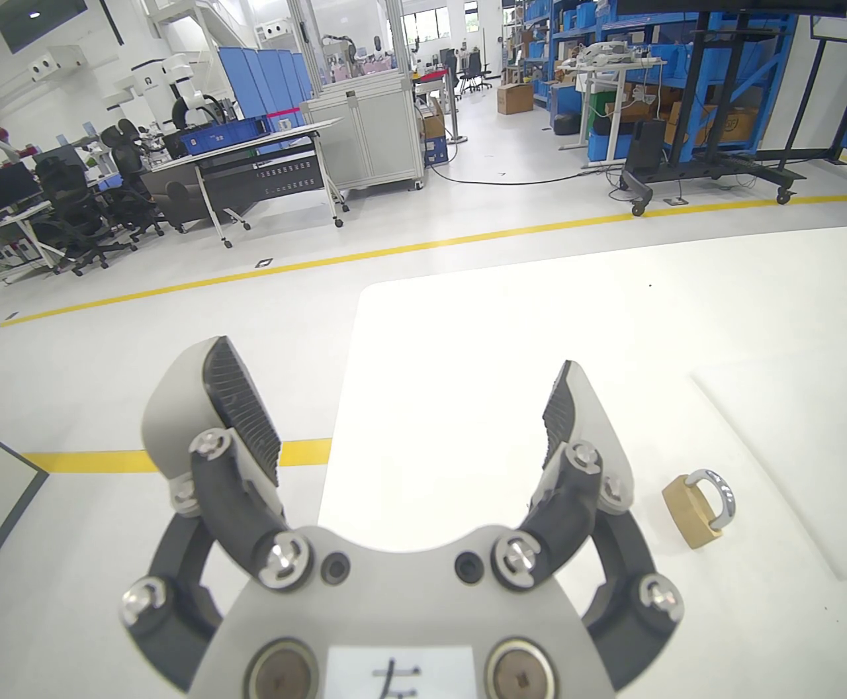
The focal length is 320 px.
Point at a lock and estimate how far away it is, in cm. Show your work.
Pixel: (695, 520)
Edges: (686, 475), (719, 536)
Span in the image = √((719 − 686)² + (536 − 475)²) = 69 px
Physical span ≈ 4.5 cm
Distance from the camera = focal length × physical span / span in the image = 320 × 4.5 / 69 = 20.9 cm
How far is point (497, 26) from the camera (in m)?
5.469
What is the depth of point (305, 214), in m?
2.978
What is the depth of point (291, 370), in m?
1.473
